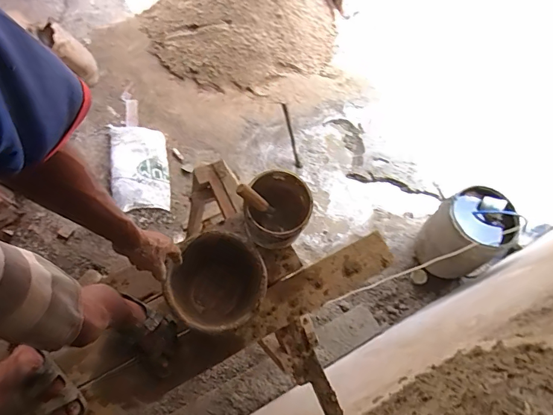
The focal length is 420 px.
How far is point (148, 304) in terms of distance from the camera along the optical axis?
3.800ft

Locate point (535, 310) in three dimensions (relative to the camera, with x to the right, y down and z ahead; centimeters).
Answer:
(71.2, 28.4, 114.4)

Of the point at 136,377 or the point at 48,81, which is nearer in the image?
the point at 48,81

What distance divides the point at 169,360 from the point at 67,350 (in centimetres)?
27.1

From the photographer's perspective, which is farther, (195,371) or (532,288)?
(532,288)

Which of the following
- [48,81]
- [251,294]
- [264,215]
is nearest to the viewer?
[48,81]

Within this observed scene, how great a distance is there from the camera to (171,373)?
3.614 feet

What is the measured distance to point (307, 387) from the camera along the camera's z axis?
270.7 centimetres

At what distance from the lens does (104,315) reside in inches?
29.97

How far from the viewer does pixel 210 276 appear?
3.927 feet

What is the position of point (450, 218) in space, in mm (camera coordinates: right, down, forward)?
(1132, 73, 2717)

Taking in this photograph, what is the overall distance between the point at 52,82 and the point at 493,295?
2372 millimetres

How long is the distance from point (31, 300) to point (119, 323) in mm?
534

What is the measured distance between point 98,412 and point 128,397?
7.9 cm

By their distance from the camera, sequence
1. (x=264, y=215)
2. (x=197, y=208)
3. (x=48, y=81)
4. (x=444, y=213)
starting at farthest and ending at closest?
1. (x=444, y=213)
2. (x=197, y=208)
3. (x=264, y=215)
4. (x=48, y=81)

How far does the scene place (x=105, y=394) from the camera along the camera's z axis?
109.0 centimetres

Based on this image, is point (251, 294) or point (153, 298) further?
point (153, 298)

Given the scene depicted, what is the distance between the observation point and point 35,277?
2.021 feet

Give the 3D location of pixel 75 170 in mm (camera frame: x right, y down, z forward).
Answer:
(-242, -44, 500)

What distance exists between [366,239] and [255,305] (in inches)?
17.44

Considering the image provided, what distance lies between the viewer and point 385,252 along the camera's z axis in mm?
1283

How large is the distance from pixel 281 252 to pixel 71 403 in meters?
0.68

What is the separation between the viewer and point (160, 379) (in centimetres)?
110.1
